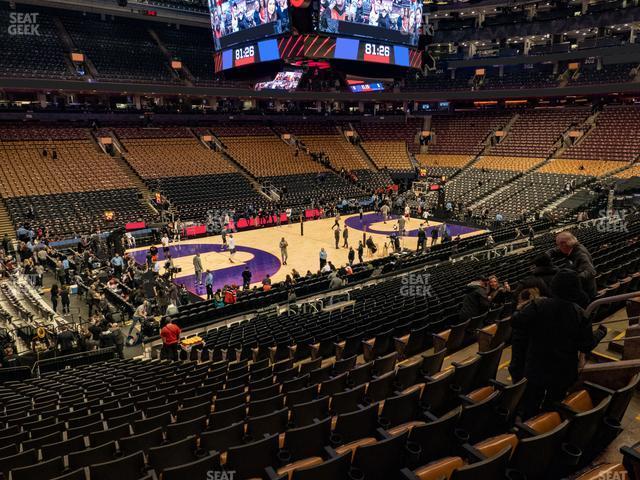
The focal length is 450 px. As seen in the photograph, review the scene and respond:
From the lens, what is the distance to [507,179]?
39562 millimetres

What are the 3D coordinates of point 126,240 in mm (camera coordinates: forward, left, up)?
(26703, 11599, -30)

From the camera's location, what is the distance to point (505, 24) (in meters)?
47.6

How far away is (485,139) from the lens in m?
47.9

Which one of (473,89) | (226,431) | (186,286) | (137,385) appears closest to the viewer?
(226,431)

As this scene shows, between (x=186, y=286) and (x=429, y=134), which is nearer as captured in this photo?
(x=186, y=286)

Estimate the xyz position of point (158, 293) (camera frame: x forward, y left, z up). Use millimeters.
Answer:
(16516, 5987, -1983)

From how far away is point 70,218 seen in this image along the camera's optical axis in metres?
28.3

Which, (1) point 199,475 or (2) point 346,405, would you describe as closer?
(1) point 199,475

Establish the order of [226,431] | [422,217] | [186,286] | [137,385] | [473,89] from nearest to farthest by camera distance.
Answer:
[226,431] → [137,385] → [186,286] → [422,217] → [473,89]

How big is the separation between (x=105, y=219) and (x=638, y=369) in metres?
30.1

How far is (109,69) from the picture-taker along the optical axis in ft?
129

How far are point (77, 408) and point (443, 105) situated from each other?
54873 millimetres

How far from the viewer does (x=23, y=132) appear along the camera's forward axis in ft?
114

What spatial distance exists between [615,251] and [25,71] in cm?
3988

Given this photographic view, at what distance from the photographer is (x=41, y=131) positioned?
3559cm

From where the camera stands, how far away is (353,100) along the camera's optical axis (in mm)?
50000

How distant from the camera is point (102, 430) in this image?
5180 millimetres

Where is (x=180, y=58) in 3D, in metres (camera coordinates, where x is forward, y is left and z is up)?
(44.28, 13.87, 18.04)

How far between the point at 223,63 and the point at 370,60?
858 centimetres

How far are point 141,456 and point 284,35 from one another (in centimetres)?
2165

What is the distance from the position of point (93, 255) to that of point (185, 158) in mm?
18530
